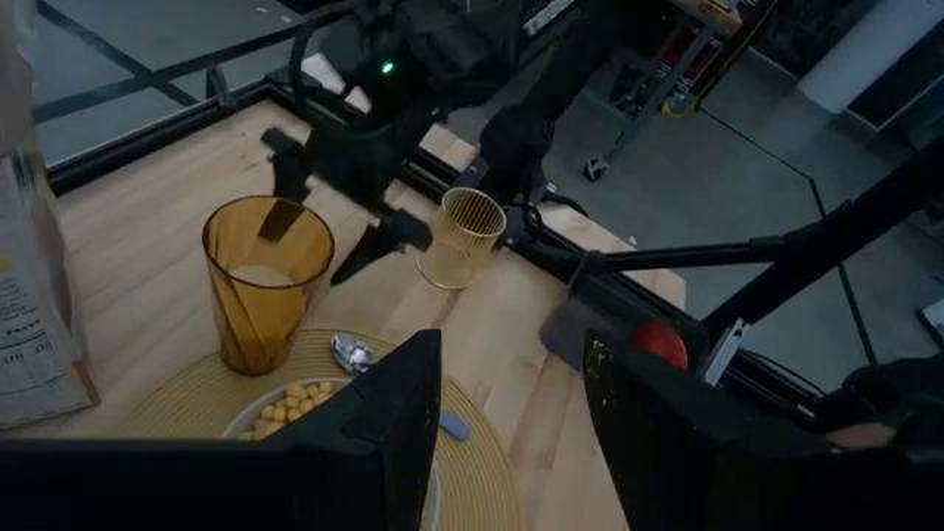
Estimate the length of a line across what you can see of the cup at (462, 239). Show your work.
Actual size ≈ 12.9 cm
Edge pixels: (442, 288), (482, 192)
Size in pixels = sqrt((482 - 442)^2 + (288 - 192)^2) = 104 px
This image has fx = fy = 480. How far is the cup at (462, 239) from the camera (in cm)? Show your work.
Distance from the camera = focal length * actual size / size in pixels = 480 * 12.9 / 104 = 59.5 cm
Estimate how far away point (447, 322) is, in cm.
57.3
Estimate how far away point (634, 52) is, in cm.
311.1
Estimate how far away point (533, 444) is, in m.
0.513
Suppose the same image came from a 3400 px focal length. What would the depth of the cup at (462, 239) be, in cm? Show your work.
Distance from the camera = focal length * actual size / size in pixels = 3400 * 12.9 / 104 = 421.7 cm
